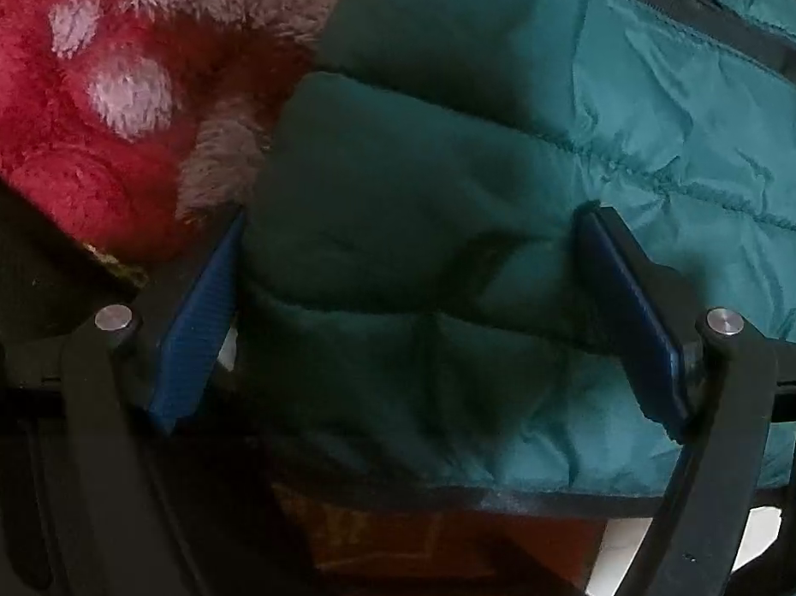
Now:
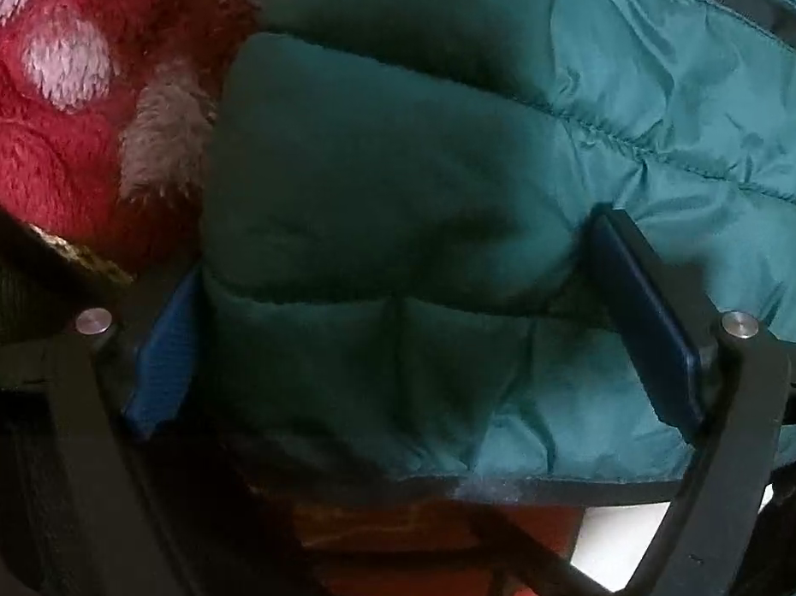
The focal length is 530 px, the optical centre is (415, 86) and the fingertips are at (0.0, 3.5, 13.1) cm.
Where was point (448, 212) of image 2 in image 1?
[476, 236]
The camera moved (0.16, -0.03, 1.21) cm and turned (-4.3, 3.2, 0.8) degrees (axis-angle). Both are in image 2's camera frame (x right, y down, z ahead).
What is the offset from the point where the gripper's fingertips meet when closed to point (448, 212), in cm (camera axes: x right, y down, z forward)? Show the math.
Same point in image 1: (476, 236)
Lens distortion: too large to triangulate
Estimated depth ~ 9.0 cm
Right of the camera = (x - centre x) * depth / focal length = (448 - 415) * 9.0 / 530 = 0.6 cm
Down from the camera = (y - centre y) * depth / focal length = (212 - 86) * 9.0 / 530 = 2.1 cm
Offset = (right, down, depth) - fingertips = (0.6, 2.1, 9.0) - (0.0, 3.5, 13.1) = (0.6, -1.4, -4.1) cm
Would closing now pinch that exact spot? no
